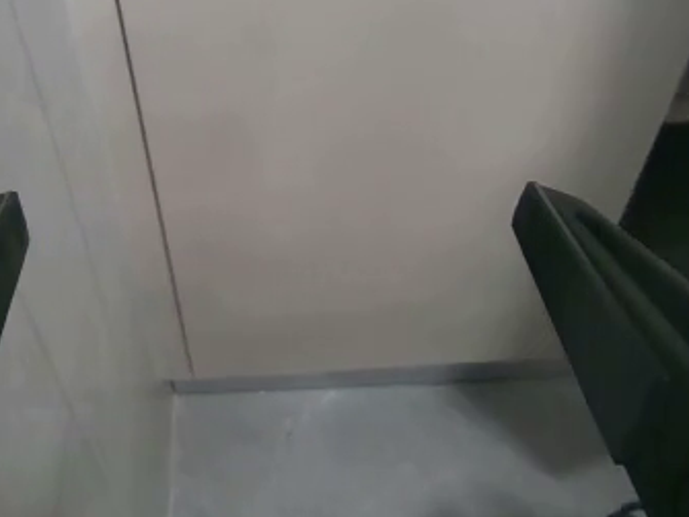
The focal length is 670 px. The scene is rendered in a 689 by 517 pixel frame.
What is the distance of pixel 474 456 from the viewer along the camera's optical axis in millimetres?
801

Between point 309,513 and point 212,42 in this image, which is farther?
point 309,513

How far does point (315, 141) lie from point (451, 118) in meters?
0.098

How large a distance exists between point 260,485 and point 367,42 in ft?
1.670

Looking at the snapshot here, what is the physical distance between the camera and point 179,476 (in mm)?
737

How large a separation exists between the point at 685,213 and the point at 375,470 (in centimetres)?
40.3

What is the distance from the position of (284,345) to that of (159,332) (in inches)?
5.06

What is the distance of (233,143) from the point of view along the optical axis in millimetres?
480

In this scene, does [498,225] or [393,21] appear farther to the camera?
[498,225]

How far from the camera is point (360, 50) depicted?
44.4 cm

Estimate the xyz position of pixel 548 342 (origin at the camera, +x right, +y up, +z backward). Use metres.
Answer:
(0.207, -0.087, -0.751)

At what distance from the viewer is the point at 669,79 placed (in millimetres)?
517

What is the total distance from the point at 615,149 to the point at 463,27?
0.181 m

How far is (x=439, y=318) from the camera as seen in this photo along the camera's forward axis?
0.683m

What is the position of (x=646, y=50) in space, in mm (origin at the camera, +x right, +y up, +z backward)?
(201, 141, -492)

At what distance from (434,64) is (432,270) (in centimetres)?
21.5

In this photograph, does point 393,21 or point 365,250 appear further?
point 365,250

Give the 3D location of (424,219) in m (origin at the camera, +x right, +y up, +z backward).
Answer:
(0.063, 0.033, -0.575)

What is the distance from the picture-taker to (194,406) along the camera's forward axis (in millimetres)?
791

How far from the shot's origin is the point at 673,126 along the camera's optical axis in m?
0.555

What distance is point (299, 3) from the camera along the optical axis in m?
0.411
